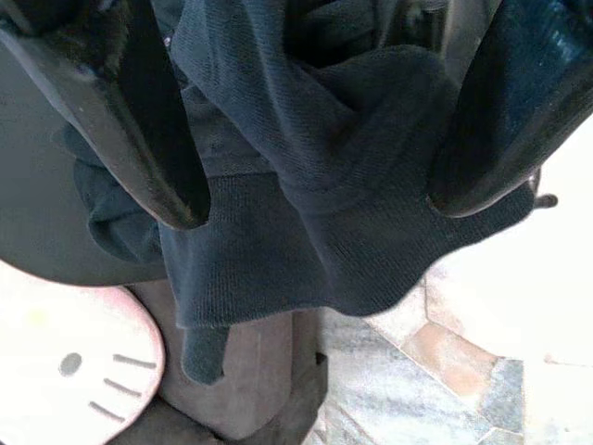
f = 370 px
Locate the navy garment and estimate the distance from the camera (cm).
(314,139), 9.3 cm
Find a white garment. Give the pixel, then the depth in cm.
I don't see the white garment anywhere in the frame.
